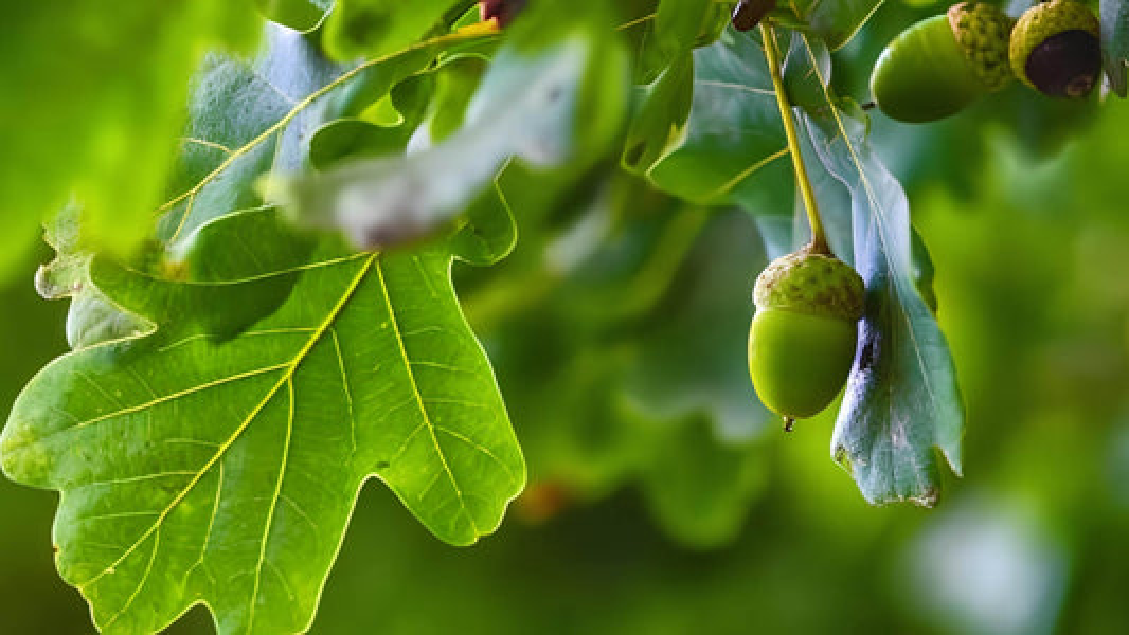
In the real world, the longest dimension of the acorn at (803, 333) is about 28 mm.
The true width of the acorn at (803, 333) is 16 mm.
The longest measurement of the acorn cap at (812, 286) is around 17 mm.
From the acorn cap at (812, 286) to the acorn at (803, 333) it is 8 mm.
